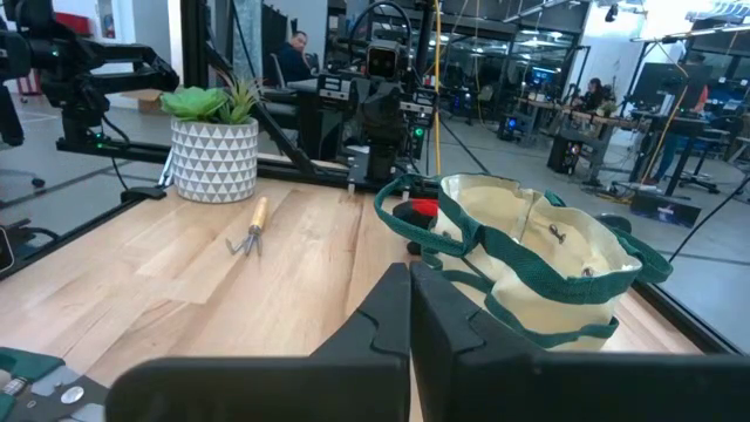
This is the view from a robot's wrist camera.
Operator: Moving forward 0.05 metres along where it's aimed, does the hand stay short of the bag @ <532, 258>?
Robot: Yes.
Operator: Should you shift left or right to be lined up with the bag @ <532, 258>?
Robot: For the bag @ <532, 258>, it's right.
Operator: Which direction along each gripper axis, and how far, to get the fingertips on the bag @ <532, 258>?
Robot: Go 0.086 metres right, 0.050 metres down and 0.109 metres forward.
